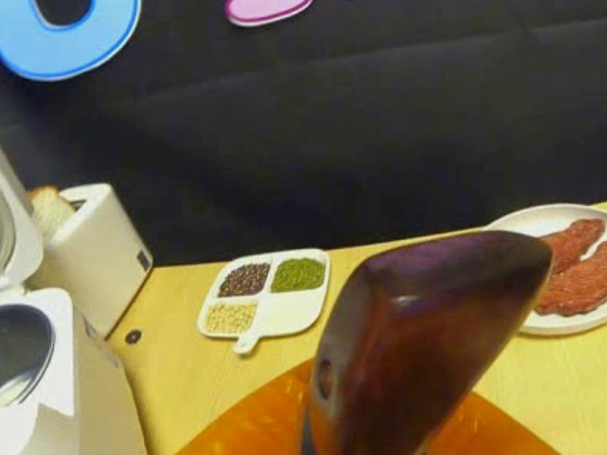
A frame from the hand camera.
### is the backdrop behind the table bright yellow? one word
no

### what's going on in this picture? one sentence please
a shiny dark reddish-brown object is close to the camera over a light wooden table, with a white toaster, a divided dish of beans and grains, and a plate of meat around it against a black backdrop.

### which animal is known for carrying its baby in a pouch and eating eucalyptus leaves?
the koala

### Checking: how far is the point at (411, 350) from point (229, 253)? Answer in cm. Roughly is fine.
About 73 centimetres.

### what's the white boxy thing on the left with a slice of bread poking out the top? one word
toaster

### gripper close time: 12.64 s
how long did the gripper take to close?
12.64 s

